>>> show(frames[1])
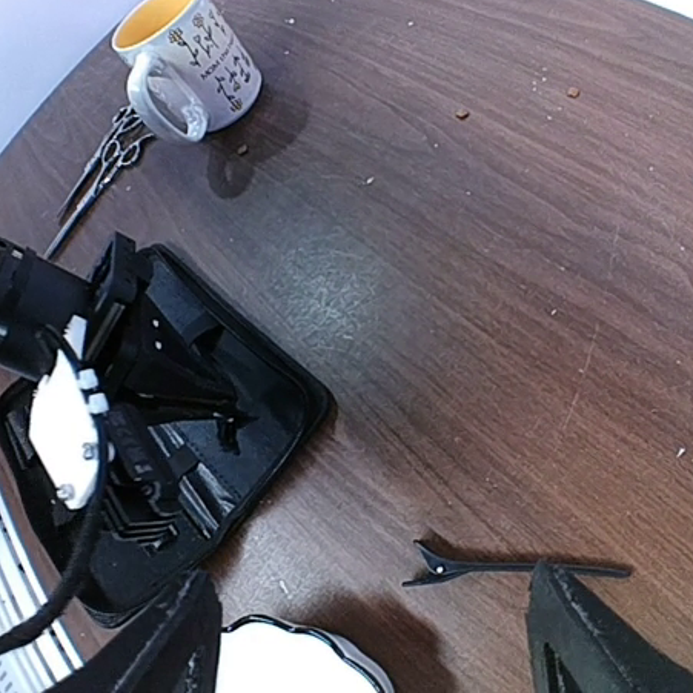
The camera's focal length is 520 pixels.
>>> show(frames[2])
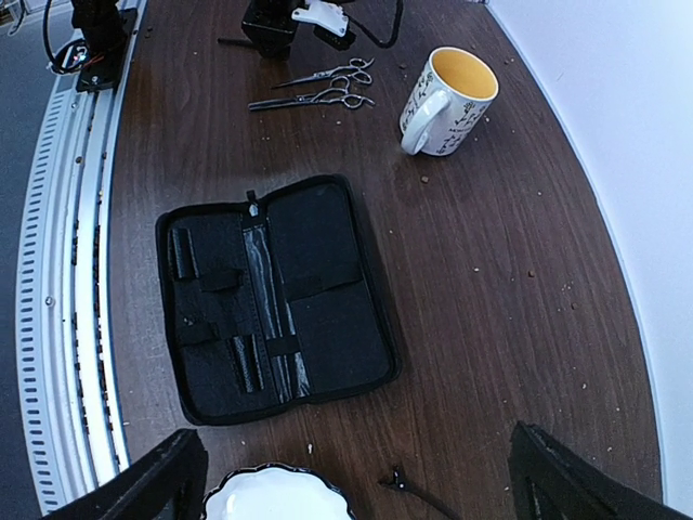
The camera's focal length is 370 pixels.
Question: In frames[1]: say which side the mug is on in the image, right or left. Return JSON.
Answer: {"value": "left"}

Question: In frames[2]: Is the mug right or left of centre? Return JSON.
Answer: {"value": "right"}

